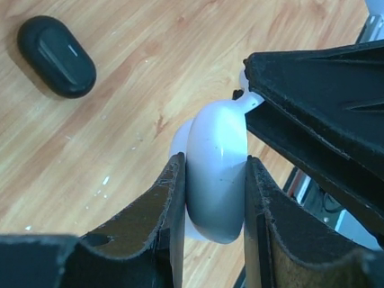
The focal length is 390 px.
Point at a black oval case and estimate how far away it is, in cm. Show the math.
Position in the image: (57, 57)
Edge pixels: (27, 19), (86, 94)
Apparent span = √((86 - 27)² + (94 - 19)²) = 95 px
Real span ≈ 6.7 cm
Depth = focal length · real span / apparent span = 390 · 6.7 / 95 = 27.5 cm
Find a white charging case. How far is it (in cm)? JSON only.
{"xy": [217, 167], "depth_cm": 13.2}
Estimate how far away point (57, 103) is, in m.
0.30
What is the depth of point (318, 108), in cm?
13.8
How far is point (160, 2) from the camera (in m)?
0.38
